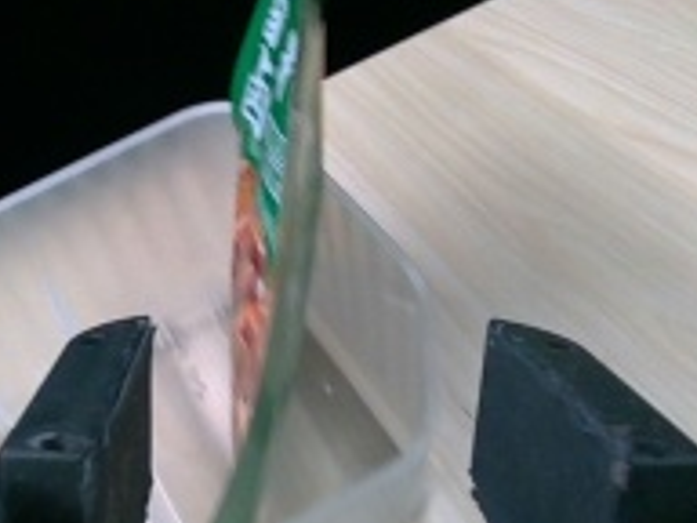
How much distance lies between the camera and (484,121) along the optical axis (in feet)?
1.315

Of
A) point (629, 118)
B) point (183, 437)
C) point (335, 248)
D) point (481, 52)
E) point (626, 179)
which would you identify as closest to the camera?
point (335, 248)

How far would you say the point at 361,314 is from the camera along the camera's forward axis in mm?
267

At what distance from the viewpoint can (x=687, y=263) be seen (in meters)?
0.322

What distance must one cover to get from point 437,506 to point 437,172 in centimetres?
16.9

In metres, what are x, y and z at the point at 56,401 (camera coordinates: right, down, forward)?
(-0.030, 0.014, 0.076)

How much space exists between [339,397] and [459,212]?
108 millimetres

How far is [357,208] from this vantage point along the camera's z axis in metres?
0.240

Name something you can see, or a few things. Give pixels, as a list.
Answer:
- green foil packet [270, 248]

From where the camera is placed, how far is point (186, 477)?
28.8 cm

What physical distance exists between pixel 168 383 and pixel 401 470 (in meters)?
0.131

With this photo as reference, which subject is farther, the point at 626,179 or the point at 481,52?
the point at 481,52

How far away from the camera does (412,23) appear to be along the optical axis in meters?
1.188

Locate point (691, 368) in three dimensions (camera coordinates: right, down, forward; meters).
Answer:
(0.118, 0.038, 0.290)

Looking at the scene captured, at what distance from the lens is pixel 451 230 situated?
355mm

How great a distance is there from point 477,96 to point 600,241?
0.375 ft

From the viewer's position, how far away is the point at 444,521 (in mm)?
263

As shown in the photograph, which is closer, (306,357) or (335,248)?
(335,248)
